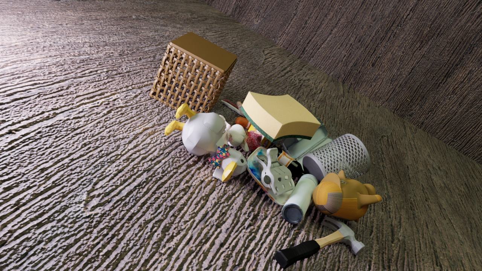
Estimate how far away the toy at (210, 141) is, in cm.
105.5
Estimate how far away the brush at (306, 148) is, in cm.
140.5
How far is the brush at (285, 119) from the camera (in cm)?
125.1
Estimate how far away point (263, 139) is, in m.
1.268
